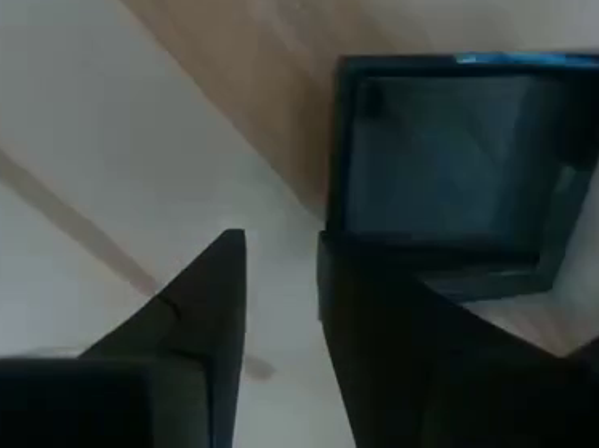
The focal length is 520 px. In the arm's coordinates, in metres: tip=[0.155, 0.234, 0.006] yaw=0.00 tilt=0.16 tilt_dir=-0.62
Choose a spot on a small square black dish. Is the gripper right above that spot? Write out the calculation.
Small square black dish: pixel (468, 138)
Going straight down, the gripper lands at: (266, 204)
Offset right in the image ≈ 0.047 m
Offset up in the image ≈ 0.017 m
Image right, in the arm's axes = (cos(yaw), sin(yaw)) = (cos(0.00), sin(0.00)) = (1.000, 0.000)
Image up, in the arm's axes = (-sin(yaw), cos(yaw)) = (0.000, 1.000)
Move = offset right × image right + offset up × image up = 0.047 × (1.000, 0.000) + 0.017 × (0.000, 1.000) = (0.047, 0.017) m
Target = tip + move = (0.155, 0.234) + (0.047, 0.017) = (0.202, 0.251) m
Distance to move = √(0.047² + 0.017²) = 0.050 m
Lined up (within 0.02 m)? 0.050 ≥ 0.02, so no
